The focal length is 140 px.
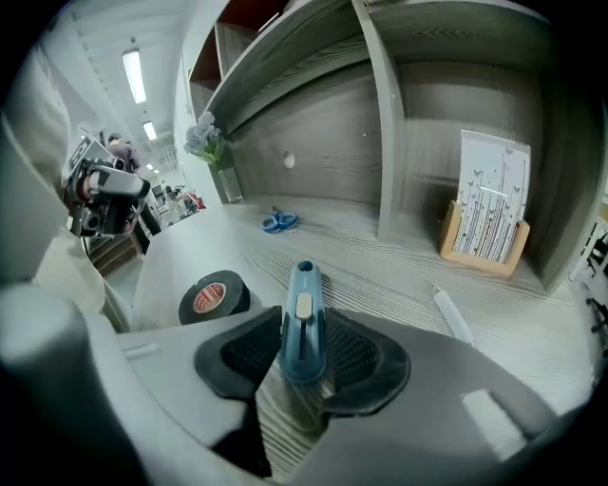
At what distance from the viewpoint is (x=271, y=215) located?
32.2cm

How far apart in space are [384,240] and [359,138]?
205 mm

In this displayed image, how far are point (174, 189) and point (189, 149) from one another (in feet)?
13.182

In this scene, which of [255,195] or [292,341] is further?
[255,195]

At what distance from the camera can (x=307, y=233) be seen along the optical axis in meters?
0.224

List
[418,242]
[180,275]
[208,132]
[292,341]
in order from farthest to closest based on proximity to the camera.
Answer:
[208,132], [180,275], [418,242], [292,341]

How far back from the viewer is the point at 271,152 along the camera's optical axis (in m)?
0.414

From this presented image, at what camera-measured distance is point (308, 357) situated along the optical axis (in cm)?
8.8

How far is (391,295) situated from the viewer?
109 mm

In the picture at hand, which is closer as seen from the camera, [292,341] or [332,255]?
[292,341]

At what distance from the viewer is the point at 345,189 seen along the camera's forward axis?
31.5 centimetres

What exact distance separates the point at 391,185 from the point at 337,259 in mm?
101

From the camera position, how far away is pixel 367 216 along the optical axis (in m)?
0.239

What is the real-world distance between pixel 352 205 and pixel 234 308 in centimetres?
27.8

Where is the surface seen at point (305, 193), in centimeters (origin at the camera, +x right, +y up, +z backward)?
(0.3, 12.8, -40.5)

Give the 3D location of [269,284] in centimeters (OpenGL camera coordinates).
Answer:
(-3.8, -5.1, -14.8)

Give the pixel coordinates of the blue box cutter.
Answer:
(302, 313)

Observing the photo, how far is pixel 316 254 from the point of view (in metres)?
0.177
